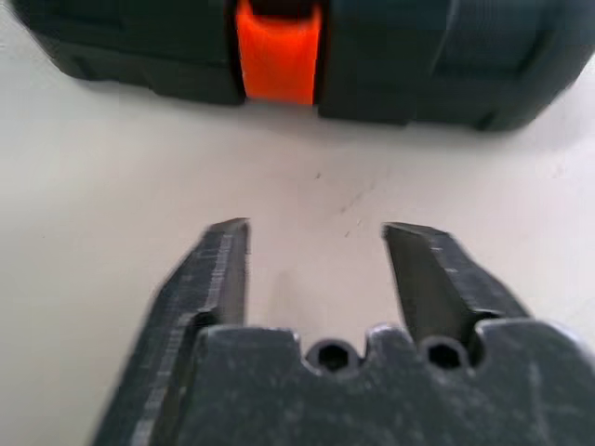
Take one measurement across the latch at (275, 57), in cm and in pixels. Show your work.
True size ~ 2.9 cm
Endpoints: (272, 100), (278, 21)
Size in the image = sqrt((278 - 272)**2 + (100 - 21)**2) = 79 px
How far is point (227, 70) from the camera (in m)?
0.135
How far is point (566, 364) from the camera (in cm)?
5.1
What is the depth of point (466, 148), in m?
0.162
